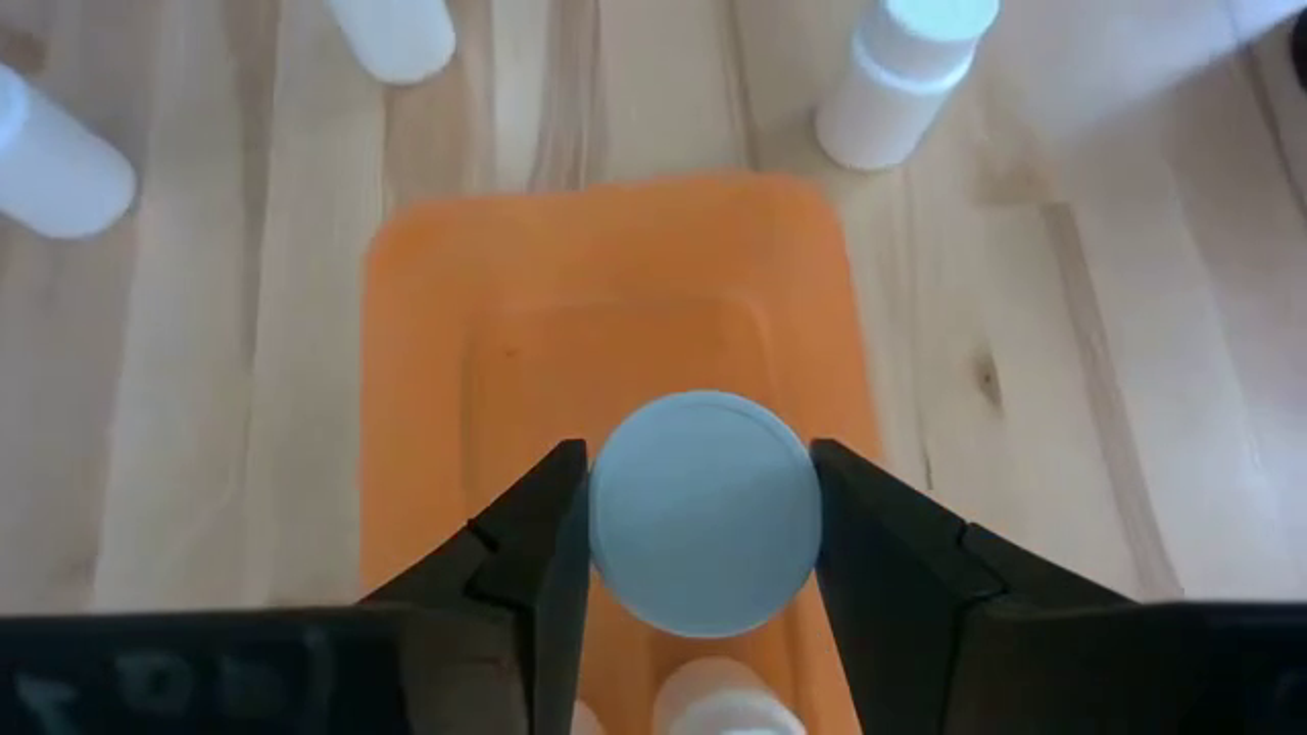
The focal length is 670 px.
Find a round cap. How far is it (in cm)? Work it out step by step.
Pixel: (705, 497)
Edge pixels: (705, 393), (705, 635)
Span in the image = 635 − 393 = 242 px
Physical span ≈ 3.6 cm
Depth = focal length × physical span / span in the image = 670 × 3.6 / 242 = 10.0 cm
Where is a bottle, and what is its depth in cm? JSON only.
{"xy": [920, 33], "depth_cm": 19.2}
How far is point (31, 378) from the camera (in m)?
0.230
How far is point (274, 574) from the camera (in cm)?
21.5
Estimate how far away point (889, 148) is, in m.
0.244
